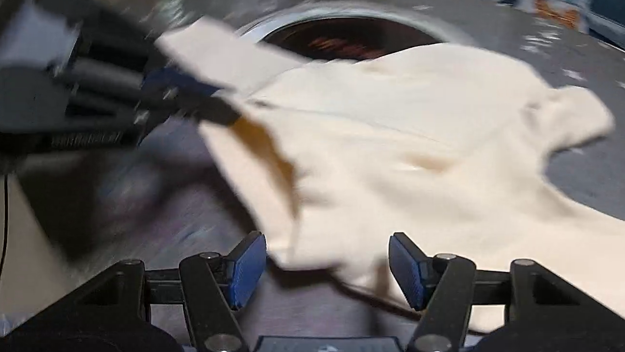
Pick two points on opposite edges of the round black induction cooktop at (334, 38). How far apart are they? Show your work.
Physical size: about 21.8 cm
Opposite edges: (263, 38), (436, 38)
Size in pixels = 436 - 263 = 173 px
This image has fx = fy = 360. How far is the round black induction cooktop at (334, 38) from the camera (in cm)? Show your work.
Depth = focal length * physical size / size in pixels = 360 * 21.8 / 173 = 45.4 cm
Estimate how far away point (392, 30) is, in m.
0.444
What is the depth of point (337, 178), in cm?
19.1
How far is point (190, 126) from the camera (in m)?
0.291
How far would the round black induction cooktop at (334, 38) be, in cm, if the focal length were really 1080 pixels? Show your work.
Depth = focal length * physical size / size in pixels = 1080 * 21.8 / 173 = 136.1 cm
